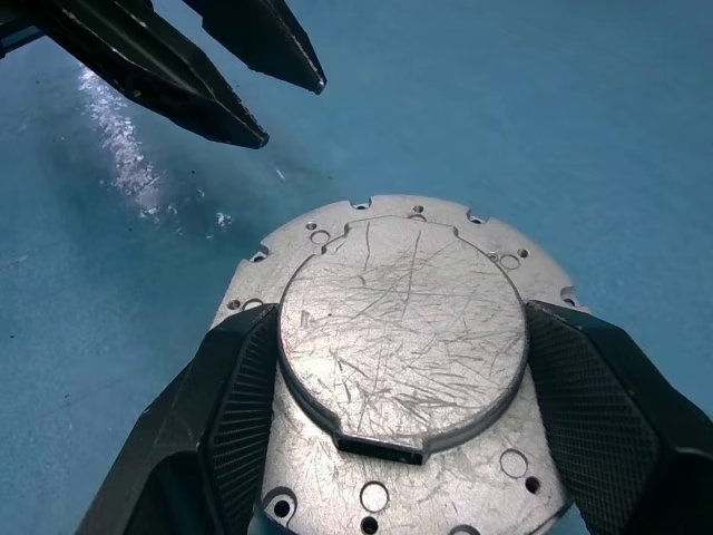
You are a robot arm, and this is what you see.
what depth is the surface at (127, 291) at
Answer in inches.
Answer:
Roughly 6.4 in from the viewpoint.
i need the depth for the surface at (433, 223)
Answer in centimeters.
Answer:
Estimated at 11.8 cm.
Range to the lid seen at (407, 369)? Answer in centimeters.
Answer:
It's roughly 9.0 cm from the lens.
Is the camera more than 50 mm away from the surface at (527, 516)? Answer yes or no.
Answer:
yes
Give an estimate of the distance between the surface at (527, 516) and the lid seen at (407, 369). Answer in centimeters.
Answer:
Roughly 3.3 cm.
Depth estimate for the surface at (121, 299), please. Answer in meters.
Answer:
The depth is 0.160 m.
